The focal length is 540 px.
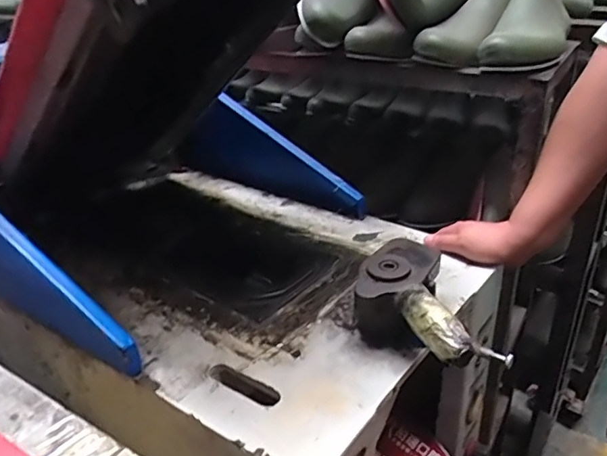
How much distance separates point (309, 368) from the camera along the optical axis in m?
0.509

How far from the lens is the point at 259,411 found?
1.526 ft

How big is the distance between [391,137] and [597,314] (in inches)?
29.07

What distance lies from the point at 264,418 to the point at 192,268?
0.271m

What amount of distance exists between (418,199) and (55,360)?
2.184ft

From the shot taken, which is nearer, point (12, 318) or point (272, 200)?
point (12, 318)

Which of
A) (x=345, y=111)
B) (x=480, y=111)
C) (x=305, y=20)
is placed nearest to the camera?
(x=305, y=20)

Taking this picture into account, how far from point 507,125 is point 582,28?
0.211 meters

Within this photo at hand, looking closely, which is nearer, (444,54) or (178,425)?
(178,425)

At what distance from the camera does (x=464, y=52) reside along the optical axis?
2.177 ft

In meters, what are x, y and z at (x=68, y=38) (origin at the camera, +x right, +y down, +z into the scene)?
(-0.183, -0.147, 0.457)

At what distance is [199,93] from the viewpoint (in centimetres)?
75.5

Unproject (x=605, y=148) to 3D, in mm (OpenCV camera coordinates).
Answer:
(359, -95, 620)

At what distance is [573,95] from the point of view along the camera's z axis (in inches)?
23.50

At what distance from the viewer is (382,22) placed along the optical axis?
28.32 inches

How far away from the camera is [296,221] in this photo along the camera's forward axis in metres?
0.774

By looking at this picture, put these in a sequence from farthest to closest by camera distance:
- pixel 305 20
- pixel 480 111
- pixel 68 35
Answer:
pixel 480 111, pixel 305 20, pixel 68 35

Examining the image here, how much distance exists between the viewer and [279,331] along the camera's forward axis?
22.06 inches

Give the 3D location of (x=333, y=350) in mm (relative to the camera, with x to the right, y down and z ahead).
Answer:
(30, 121, 528)

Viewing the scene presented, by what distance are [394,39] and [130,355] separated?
0.495 m

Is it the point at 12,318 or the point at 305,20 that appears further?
the point at 305,20

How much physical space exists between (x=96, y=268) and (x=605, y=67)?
2.113ft

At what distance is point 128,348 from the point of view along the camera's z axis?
0.510 m
